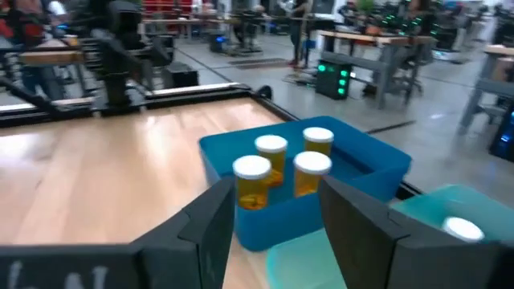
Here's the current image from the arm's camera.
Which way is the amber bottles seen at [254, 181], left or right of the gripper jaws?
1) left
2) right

1

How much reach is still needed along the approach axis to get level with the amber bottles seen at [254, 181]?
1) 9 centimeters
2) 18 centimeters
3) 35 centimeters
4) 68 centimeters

2

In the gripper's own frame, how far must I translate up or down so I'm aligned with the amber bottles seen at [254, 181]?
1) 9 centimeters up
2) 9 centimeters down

2

